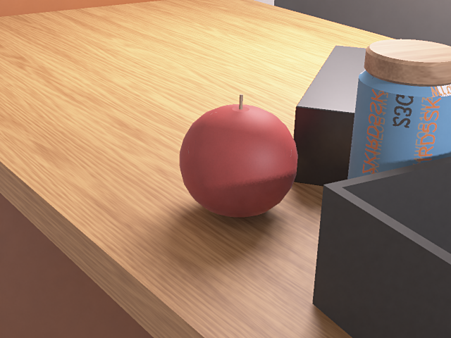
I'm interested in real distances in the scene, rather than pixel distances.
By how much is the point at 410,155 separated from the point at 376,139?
2.3 centimetres

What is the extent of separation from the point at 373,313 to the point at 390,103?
13.7cm

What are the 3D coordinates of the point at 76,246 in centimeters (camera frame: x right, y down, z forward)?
(-10.1, 5.2, 50.8)

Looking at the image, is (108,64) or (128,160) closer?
(128,160)

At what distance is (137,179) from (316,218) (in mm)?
144

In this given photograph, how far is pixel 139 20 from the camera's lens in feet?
3.598

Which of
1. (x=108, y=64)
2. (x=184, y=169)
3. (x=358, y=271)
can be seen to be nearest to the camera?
(x=358, y=271)

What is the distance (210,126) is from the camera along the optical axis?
1.627 feet

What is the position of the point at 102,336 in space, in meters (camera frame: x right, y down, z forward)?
(-0.232, 0.317, 1.416)

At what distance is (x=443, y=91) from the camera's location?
452 millimetres

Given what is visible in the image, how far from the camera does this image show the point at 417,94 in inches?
17.66

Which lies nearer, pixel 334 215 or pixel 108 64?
pixel 334 215

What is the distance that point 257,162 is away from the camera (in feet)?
1.588

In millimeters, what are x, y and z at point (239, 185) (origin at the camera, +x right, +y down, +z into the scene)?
(9, 11, 486)

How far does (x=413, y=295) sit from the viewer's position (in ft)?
1.157

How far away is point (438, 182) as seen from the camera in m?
0.437

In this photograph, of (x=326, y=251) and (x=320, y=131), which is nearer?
(x=326, y=251)

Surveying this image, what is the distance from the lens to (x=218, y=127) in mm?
493

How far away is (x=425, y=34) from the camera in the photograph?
115.2cm

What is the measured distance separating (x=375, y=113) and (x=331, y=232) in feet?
0.325

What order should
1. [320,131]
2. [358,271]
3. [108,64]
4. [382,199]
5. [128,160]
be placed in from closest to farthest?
1. [358,271]
2. [382,199]
3. [320,131]
4. [128,160]
5. [108,64]

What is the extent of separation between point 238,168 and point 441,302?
0.181m

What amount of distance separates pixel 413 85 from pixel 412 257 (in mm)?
139
